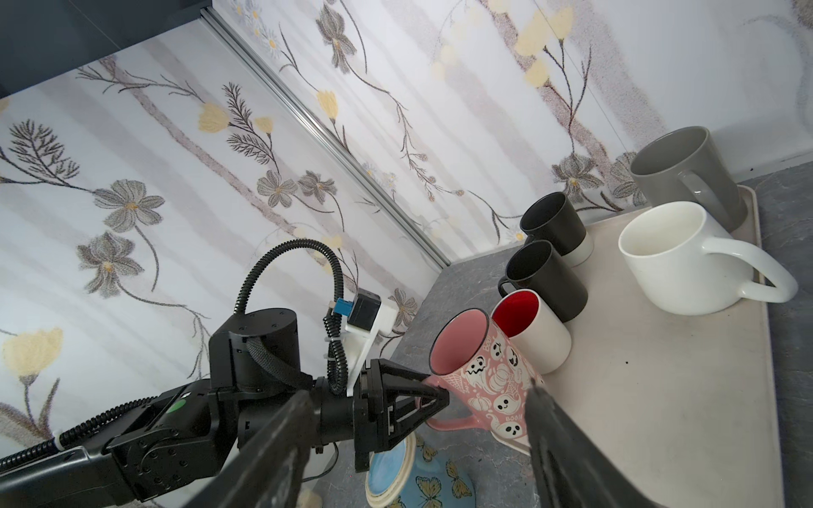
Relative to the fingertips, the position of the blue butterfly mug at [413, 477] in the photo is lower.
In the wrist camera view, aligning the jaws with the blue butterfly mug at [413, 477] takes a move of 0.2 centimetres to the left and 26.9 centimetres down.
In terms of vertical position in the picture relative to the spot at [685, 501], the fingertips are further up.
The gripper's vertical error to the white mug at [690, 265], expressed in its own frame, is 5.7 centimetres down.
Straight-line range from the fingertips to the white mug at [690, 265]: 32.7 centimetres.
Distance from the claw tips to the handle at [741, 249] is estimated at 32.6 centimetres.
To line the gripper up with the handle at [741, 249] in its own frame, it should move 28.5 centimetres to the right and 2.9 centimetres down.
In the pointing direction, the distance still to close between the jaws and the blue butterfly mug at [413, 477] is 11.2 centimetres.
